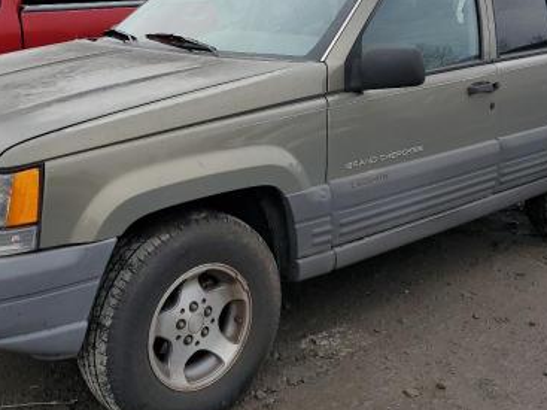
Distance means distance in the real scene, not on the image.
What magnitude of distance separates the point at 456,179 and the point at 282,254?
3.66ft

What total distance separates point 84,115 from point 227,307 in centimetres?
98

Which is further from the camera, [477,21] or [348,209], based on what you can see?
[477,21]

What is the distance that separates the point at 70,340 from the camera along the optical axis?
2559 millimetres

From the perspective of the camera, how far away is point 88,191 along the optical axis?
2504mm

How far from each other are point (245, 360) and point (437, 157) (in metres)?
1.40

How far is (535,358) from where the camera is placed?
11.9 ft

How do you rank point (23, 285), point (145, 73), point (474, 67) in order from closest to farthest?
1. point (23, 285)
2. point (145, 73)
3. point (474, 67)

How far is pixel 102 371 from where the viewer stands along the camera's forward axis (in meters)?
2.68

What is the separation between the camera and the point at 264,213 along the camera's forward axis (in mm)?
3193

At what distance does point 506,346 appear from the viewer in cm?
374

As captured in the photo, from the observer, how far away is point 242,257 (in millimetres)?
2941

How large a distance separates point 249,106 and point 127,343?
987mm

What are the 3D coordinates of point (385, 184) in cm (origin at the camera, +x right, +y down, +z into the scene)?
(50, -10, 350)

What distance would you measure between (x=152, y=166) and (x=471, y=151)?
1929 millimetres

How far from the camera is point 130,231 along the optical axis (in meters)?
2.74

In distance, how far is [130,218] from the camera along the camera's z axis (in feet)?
8.51

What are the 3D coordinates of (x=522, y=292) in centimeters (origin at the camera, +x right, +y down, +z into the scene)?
(137, 48, 437)

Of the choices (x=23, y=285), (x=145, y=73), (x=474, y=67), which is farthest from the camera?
(x=474, y=67)

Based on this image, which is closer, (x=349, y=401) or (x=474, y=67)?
(x=349, y=401)

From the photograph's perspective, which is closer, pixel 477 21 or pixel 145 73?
pixel 145 73

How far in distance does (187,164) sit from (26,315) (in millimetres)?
749

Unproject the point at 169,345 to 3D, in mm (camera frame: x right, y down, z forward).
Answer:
(-391, 522, 2890)
